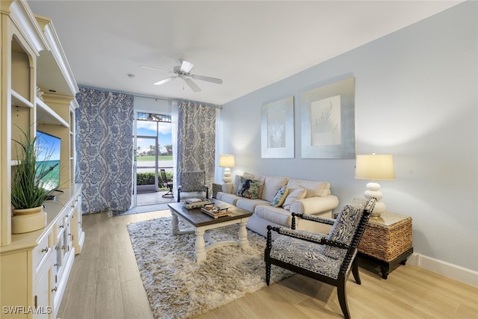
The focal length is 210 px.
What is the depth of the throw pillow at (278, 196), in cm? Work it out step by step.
Endpoints: (286, 185), (274, 207)
Physical span ≈ 39.4 cm
Apparent span = sqrt((286 - 274)^2 + (207 - 185)^2) = 25 px
Depth = focal length * physical span / apparent span = 210 * 39.4 / 25 = 331.0 cm
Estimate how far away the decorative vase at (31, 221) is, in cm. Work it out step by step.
Endpoints: (11, 219), (46, 219)
Physical span ≈ 21.2 cm
Apparent span = 46 - 11 = 35 px
Depth = focal length * physical span / apparent span = 210 * 21.2 / 35 = 127.2 cm
